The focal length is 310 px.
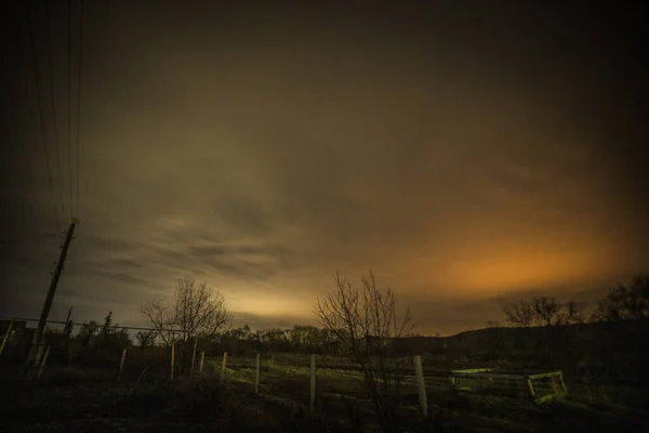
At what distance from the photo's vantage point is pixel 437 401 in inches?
604

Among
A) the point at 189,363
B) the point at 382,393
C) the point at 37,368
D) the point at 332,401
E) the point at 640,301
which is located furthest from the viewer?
the point at 640,301

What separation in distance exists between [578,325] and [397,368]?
6168 centimetres

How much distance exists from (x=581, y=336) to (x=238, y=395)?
5020 cm

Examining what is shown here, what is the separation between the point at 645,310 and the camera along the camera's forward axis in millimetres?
45969

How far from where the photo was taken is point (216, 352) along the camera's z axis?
147 ft

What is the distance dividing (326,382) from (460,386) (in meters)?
9.10

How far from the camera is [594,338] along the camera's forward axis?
41.4 meters

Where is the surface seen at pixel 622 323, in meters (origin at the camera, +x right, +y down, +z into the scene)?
(44.18, 15.80, 45.53)

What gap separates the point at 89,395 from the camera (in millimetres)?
14766

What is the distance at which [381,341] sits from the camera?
6109 mm

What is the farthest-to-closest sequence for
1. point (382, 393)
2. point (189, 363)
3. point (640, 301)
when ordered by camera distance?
point (640, 301) > point (189, 363) > point (382, 393)

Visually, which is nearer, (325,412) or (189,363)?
(325,412)

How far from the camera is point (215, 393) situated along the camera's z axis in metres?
12.8

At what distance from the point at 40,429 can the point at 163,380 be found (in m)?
11.2

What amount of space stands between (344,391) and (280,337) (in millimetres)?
44030

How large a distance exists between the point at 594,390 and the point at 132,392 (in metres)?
26.5

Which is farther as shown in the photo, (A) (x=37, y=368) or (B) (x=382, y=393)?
(A) (x=37, y=368)

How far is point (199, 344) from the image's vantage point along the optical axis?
108 ft

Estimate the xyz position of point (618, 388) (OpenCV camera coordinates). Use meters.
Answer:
(19.42, 11.34, 20.31)

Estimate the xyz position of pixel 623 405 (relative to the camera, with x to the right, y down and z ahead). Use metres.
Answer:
(14.86, 9.38, 15.26)

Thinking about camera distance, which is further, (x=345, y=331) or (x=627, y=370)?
(x=627, y=370)

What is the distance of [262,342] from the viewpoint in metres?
55.7
